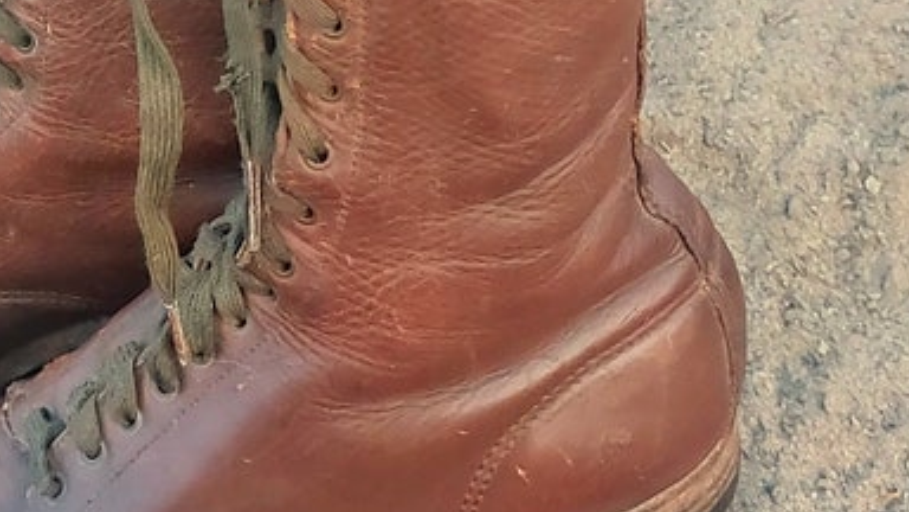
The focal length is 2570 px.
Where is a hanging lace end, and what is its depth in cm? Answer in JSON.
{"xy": [252, 209], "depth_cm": 66.3}
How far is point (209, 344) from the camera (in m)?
0.681
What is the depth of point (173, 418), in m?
0.685
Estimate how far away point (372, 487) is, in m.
0.689
